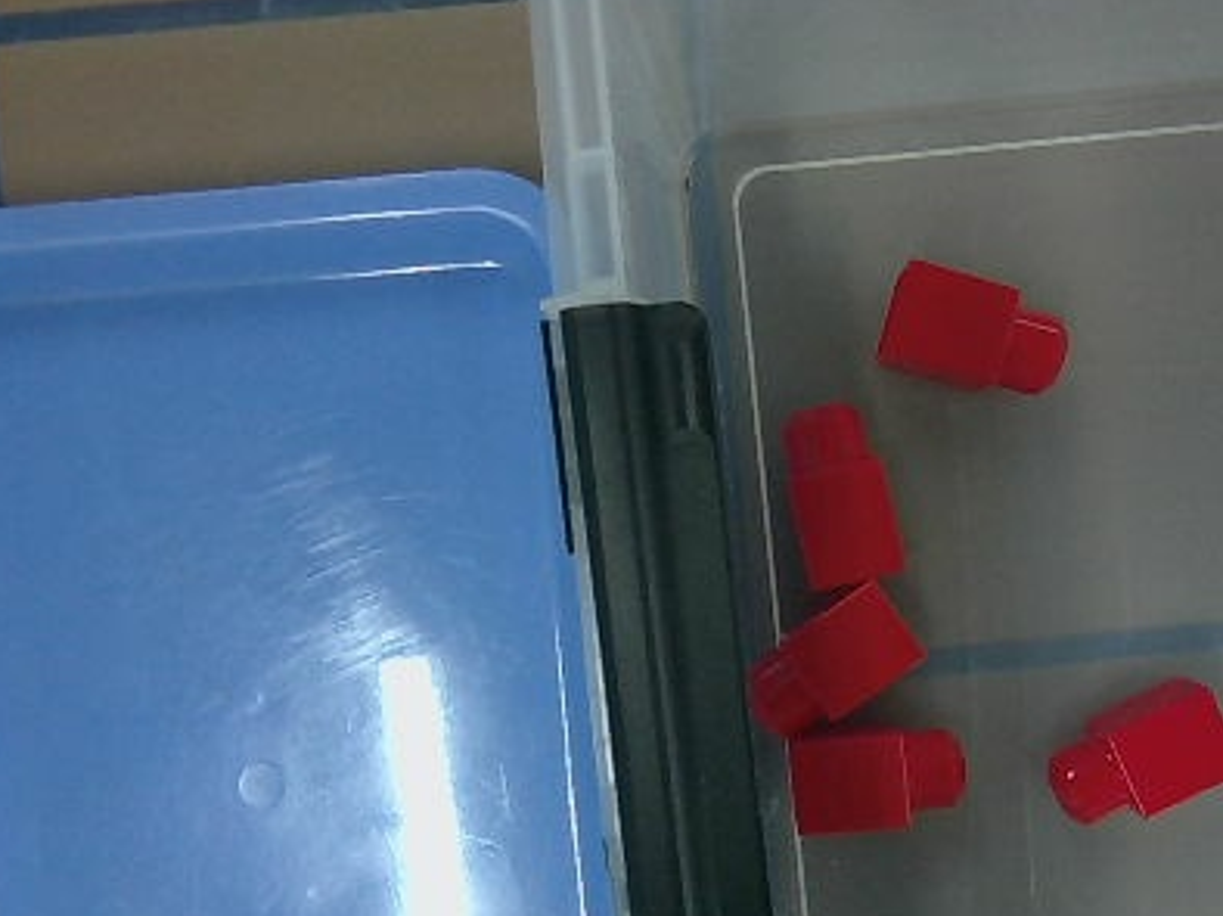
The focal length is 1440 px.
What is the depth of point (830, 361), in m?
0.49
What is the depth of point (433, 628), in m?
0.50
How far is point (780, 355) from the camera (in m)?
0.49
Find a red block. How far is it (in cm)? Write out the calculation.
Pixel: (1153, 749)
Endpoints: (1057, 797), (1222, 719)
Size in the image = sqrt((1222 - 1057)^2 + (797 - 719)^2) = 183 px
True size ≈ 5.9 cm
Depth = focal length * true size / size in the image = 1440 * 5.9 / 183 = 46.4 cm
